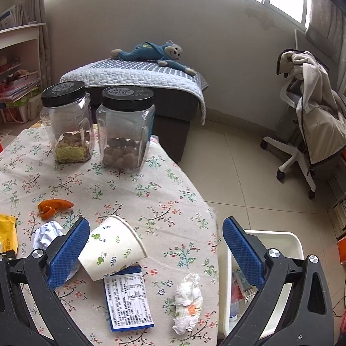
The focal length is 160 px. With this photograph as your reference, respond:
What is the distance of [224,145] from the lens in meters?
0.99

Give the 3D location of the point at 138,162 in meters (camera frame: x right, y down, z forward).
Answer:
(-0.070, -0.020, 0.326)

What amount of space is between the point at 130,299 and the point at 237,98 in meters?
1.26

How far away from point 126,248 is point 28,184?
0.871ft

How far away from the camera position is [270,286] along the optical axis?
0.05m

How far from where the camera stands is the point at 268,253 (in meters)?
0.07

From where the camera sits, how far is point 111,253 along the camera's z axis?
0.553ft

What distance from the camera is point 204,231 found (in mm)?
274

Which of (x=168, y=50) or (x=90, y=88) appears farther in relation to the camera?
(x=168, y=50)

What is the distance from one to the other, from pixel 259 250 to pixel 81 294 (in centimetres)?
23.2

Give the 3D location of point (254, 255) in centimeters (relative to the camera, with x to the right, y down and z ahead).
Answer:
(4.3, 4.2, 7.0)

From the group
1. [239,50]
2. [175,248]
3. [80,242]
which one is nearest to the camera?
[80,242]

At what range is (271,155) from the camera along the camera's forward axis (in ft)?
3.46

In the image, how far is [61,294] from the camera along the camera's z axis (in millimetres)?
144

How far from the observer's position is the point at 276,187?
0.82 metres

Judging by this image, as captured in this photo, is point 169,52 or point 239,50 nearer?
point 169,52

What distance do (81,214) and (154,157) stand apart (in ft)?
0.68
